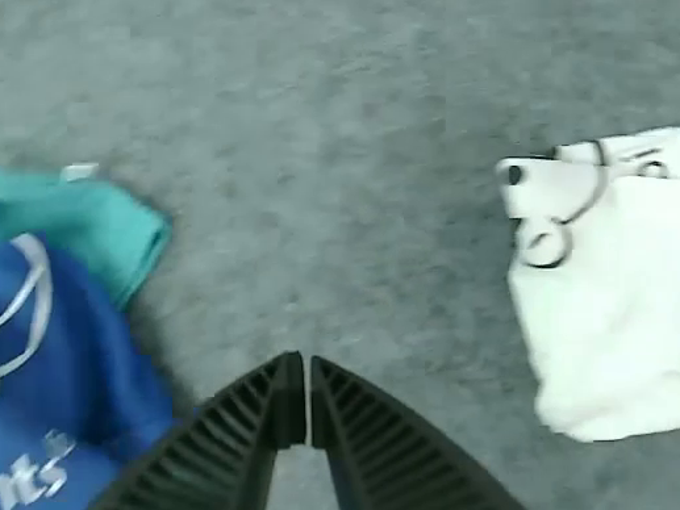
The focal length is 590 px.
### which is deeper the spot at x=57, y=497 or the spot at x=338, y=71
Reply in plain English.
The spot at x=338, y=71 is the farther one.

### Is the spot at x=57, y=146 more in the foreground than the spot at x=441, y=396?
nope

### Next, the distance between the spot at x=138, y=88 and the spot at x=329, y=150. Reply in plain English.
approx 12.6cm

### Can you measure the spot at x=412, y=59 to the spot at x=57, y=146? Reply in plain English.
Approximately 22.0cm.

### Tell me the distance from the camera to the spot at x=329, y=150. Reply in plain English.
About 34.4cm.

